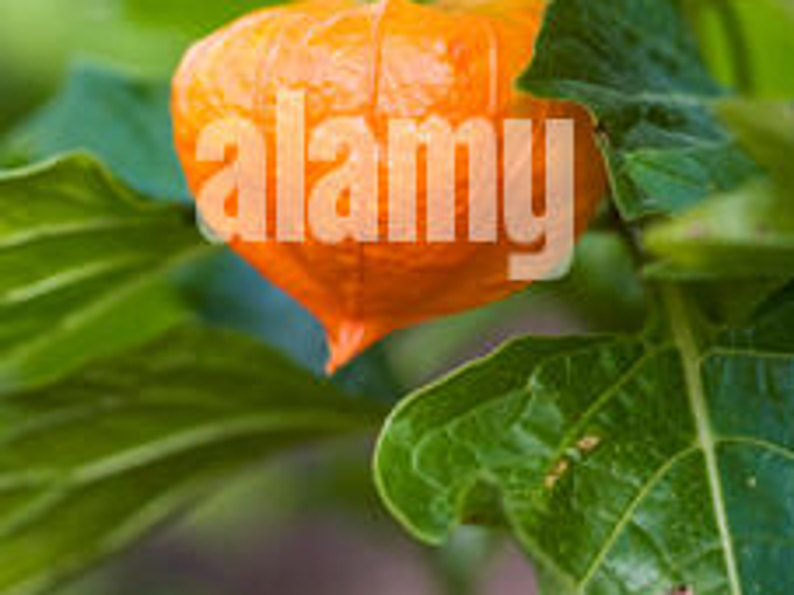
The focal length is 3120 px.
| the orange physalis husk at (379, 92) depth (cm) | 35.6 |
